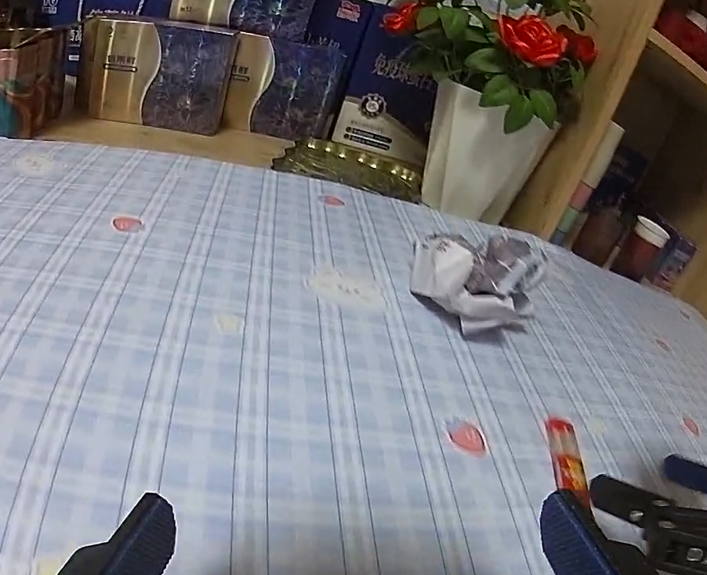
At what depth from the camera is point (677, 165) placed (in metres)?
0.855

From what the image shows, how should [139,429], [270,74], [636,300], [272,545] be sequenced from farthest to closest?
1. [270,74]
2. [636,300]
3. [139,429]
4. [272,545]

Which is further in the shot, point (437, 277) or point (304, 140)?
point (304, 140)

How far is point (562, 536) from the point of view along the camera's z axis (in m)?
0.092

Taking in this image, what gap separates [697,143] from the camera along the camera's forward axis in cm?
80.2

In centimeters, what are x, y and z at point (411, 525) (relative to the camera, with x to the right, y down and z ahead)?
(3.0, 11.8, 21.8)

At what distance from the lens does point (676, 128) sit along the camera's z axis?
86.6 centimetres

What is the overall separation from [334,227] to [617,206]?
75.2cm

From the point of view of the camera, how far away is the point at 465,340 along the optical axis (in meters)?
0.377

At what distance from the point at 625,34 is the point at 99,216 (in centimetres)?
64.7

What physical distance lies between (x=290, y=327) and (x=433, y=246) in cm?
14.2

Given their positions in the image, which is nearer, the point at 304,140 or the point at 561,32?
the point at 561,32

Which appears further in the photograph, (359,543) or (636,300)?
(636,300)

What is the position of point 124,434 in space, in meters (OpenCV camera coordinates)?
(-0.114, 0.070, 0.211)

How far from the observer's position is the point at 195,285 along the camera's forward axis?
0.330 m

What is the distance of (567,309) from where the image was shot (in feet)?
1.622

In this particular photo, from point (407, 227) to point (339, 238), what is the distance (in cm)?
10.5

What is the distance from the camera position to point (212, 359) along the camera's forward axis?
0.274 m

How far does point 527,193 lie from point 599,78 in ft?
0.686

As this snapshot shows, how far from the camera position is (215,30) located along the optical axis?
602 millimetres

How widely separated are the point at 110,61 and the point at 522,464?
2.453 feet

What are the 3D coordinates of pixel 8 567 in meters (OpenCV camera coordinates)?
(-0.143, 0.107, 0.134)

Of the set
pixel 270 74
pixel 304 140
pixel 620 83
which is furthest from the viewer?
pixel 304 140
